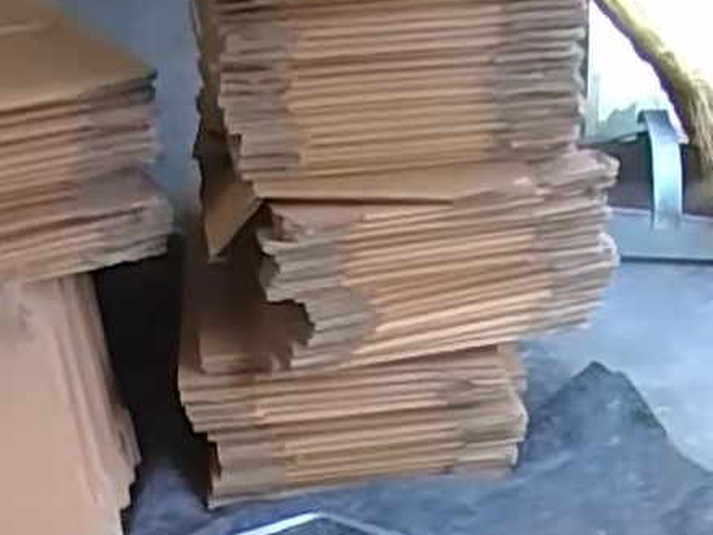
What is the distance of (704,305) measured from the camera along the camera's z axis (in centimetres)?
138.4

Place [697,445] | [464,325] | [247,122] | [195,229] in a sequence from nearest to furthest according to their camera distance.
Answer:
[247,122], [464,325], [697,445], [195,229]

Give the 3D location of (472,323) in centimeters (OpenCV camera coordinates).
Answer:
(10.3, 5.0, 99.9)

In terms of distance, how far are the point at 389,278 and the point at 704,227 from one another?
64.6cm

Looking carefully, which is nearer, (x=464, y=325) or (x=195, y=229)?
(x=464, y=325)

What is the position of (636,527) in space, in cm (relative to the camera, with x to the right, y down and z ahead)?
(25.9, 24.1, 105.2)

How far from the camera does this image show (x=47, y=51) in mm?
953

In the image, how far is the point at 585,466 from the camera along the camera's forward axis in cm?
109.3

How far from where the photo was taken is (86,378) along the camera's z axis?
3.438 ft

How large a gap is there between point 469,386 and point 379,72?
0.318 m

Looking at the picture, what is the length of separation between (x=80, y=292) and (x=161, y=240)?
0.366 ft

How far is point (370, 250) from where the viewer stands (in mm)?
920

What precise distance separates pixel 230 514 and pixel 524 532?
27.1 centimetres

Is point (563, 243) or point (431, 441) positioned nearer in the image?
point (563, 243)

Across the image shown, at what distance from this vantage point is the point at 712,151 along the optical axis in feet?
4.714

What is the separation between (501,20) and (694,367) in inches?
21.97

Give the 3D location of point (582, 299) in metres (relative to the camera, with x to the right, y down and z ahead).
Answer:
(0.206, 0.029, 1.030)

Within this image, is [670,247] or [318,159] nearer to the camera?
[318,159]

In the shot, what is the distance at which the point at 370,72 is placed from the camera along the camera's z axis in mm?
890

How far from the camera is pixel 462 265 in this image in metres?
0.959

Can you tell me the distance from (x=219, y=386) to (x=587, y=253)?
13.74 inches

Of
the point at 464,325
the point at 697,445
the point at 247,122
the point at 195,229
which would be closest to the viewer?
the point at 247,122

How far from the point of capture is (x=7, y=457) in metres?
0.939
